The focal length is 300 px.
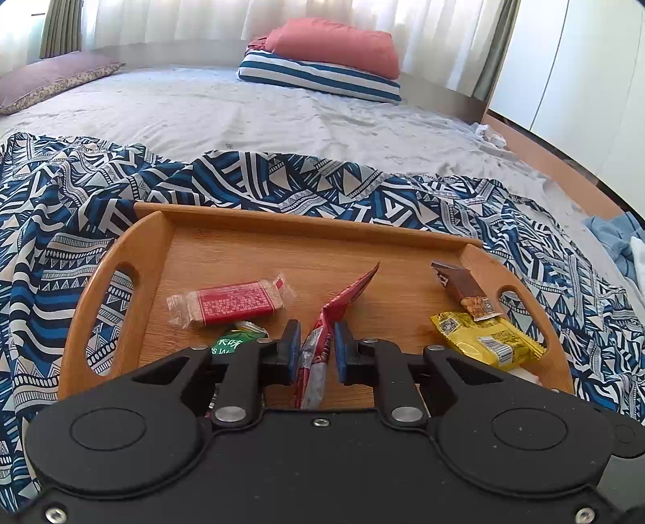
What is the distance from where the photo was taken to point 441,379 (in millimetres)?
75

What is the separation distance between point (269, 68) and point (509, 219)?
0.893 m

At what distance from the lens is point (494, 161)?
0.749 meters

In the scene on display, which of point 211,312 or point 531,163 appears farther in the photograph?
point 531,163

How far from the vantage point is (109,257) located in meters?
0.157

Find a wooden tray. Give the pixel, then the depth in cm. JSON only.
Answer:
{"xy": [306, 228], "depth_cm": 26.5}

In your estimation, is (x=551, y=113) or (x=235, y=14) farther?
(x=235, y=14)

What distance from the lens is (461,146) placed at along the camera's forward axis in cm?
79.5

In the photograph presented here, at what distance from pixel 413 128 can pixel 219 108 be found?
21.31 inches

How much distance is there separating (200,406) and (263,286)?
0.130 m

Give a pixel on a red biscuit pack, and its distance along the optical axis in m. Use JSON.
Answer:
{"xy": [234, 302], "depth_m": 0.183}

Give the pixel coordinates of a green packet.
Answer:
(232, 343)

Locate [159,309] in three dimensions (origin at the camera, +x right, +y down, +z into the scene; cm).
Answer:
(-10.8, 3.6, 17.7)

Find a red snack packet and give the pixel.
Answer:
(347,294)

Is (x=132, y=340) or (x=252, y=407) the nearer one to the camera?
(x=252, y=407)

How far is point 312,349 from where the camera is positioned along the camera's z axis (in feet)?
0.463

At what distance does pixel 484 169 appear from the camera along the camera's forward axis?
66.0 cm

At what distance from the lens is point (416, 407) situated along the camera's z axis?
61mm

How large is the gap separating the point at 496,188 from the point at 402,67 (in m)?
1.053

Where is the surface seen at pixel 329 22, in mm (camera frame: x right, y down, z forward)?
(33, -945, 960)

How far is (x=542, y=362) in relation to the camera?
19.5 centimetres
